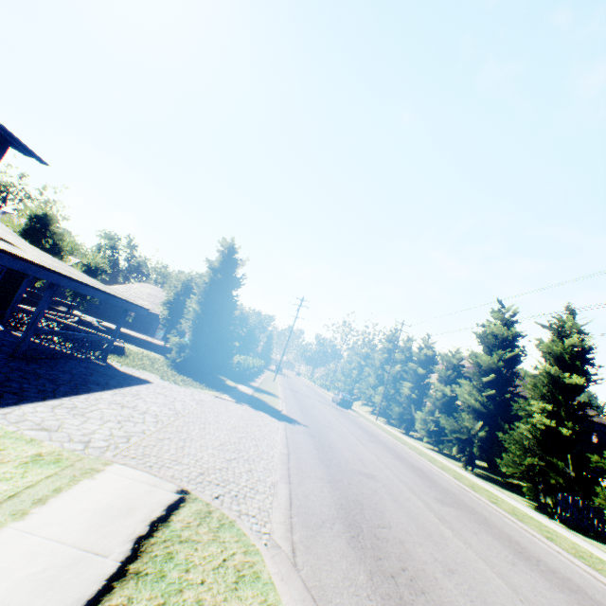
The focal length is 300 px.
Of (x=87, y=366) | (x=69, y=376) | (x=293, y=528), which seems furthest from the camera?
(x=87, y=366)

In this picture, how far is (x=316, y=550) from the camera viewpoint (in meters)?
4.82

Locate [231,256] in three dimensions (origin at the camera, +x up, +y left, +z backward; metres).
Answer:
(3.38, 5.15, -21.84)

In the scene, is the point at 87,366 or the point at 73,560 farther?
the point at 87,366

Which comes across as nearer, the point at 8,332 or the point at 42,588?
the point at 42,588

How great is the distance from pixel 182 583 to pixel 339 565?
2.55m

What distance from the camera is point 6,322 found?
47.2 ft

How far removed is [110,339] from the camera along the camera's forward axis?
553 inches

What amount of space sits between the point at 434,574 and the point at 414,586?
880 millimetres

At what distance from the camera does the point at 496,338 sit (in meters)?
22.0

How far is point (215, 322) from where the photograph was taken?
20.6 meters

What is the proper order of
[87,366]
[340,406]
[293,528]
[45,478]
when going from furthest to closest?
[340,406] → [87,366] → [293,528] → [45,478]

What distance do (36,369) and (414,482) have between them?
13.6 meters

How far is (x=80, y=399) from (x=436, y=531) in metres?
9.67

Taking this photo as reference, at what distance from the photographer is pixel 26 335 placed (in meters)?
9.66

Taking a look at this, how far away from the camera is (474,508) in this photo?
431 inches

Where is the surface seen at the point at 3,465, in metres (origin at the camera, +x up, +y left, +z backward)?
(-2.29, 4.23, -4.28)

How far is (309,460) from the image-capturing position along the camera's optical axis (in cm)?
962

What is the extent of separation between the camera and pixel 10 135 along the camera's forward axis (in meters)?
10.6

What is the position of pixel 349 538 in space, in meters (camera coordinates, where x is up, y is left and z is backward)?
(-4.33, -0.86, -5.58)

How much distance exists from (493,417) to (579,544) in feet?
33.8

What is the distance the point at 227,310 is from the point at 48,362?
11.8 meters
